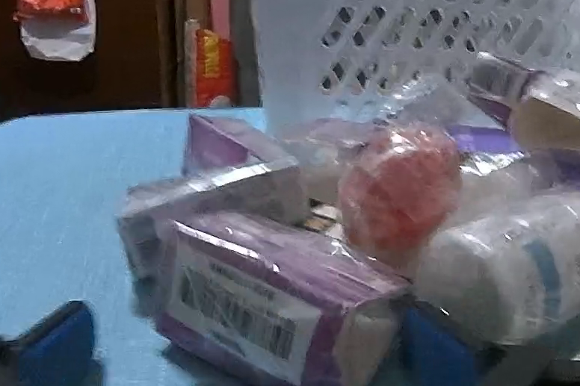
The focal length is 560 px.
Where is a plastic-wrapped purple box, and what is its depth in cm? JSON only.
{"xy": [289, 311], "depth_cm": 12.7}
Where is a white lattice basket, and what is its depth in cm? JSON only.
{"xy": [356, 11], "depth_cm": 28.0}
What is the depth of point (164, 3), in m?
2.376
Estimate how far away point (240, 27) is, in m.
2.620
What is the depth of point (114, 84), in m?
2.368
